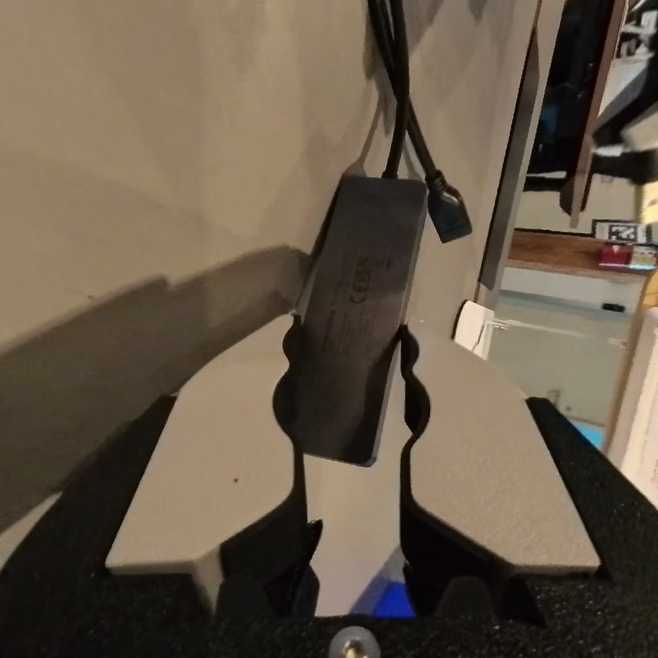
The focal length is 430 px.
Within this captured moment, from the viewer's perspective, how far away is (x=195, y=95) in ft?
0.344

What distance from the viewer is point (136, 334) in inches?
3.99

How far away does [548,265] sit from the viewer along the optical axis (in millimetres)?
2309

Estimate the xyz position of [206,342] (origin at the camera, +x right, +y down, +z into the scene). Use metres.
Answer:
(-0.033, 0.004, 0.121)

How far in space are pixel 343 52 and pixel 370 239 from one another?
64 mm

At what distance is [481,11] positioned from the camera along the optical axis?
276 millimetres

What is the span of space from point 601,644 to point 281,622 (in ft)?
0.128

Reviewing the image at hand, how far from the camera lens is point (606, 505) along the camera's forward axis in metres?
0.065

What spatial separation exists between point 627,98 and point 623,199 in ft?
13.062

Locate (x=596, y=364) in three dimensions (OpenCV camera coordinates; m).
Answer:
(2.175, 0.301, 3.348)

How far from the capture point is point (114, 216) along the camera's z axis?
3.65 inches

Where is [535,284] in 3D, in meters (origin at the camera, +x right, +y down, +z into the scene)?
(1.718, -0.354, 3.497)

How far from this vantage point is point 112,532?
0.066 meters

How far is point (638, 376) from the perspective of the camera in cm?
37.3

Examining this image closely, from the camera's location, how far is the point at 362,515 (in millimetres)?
261

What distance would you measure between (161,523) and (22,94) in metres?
0.072
